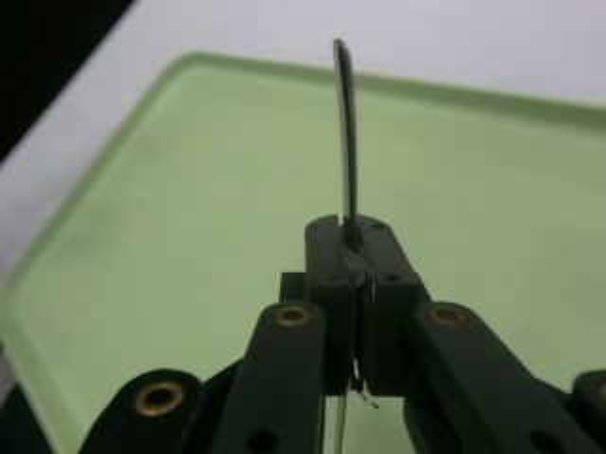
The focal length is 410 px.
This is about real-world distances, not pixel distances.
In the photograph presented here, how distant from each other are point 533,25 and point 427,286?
0.507 ft

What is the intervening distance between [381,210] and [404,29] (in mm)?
133

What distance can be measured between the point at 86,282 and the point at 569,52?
0.331 metres

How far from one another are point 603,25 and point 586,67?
26 mm

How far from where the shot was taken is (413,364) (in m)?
0.074

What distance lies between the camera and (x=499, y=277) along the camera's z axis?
16.7 centimetres

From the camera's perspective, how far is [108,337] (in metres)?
0.264

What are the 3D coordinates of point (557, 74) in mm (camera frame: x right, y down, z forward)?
(124, -74, 197)

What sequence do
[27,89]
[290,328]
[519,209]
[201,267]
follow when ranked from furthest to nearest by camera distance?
1. [27,89]
2. [201,267]
3. [519,209]
4. [290,328]

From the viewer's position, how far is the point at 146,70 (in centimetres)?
40.7

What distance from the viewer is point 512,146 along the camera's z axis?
18.8 cm

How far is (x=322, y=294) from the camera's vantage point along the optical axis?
80 millimetres

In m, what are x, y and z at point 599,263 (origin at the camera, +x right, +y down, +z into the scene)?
(0.112, 0.014, 0.152)

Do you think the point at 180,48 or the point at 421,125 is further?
the point at 180,48

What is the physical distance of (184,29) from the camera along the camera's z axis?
40.9 cm

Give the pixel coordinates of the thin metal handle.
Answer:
[345,142]

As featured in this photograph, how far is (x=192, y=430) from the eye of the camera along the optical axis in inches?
2.02

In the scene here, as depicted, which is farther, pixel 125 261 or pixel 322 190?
pixel 125 261
